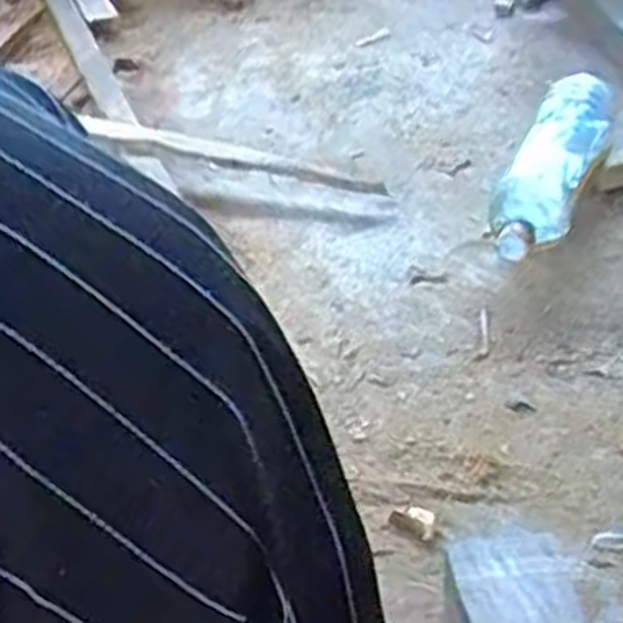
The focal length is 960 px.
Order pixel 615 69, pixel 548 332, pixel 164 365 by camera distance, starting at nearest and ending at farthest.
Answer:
pixel 164 365 → pixel 548 332 → pixel 615 69

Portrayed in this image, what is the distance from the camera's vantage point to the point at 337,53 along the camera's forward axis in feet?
4.363

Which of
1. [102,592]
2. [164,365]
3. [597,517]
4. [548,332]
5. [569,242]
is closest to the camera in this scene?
[164,365]

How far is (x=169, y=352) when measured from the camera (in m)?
0.162

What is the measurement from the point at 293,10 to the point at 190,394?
1461 millimetres

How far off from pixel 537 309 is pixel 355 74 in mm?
563

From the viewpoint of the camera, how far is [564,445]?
72.5cm

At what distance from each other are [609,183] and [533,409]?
35.9cm

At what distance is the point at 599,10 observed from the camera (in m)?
1.337

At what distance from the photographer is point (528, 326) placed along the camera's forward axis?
0.849 m

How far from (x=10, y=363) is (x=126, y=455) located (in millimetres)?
26

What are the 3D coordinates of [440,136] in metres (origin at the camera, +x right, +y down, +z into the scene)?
(0.154, -0.206, 1.163)

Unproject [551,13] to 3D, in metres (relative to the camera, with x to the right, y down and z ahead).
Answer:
(0.348, -0.427, 1.422)

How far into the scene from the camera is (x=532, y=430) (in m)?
0.740

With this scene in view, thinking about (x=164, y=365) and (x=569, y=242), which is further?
(x=569, y=242)

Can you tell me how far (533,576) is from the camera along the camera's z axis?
56.1cm

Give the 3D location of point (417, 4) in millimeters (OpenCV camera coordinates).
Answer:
(162, -460, 1498)

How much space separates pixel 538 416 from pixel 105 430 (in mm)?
624

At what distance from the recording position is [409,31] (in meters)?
1.454

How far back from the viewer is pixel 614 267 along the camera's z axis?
0.927m

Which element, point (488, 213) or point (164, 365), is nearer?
point (164, 365)

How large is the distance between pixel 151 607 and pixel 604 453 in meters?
0.586

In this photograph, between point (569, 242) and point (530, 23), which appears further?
point (530, 23)
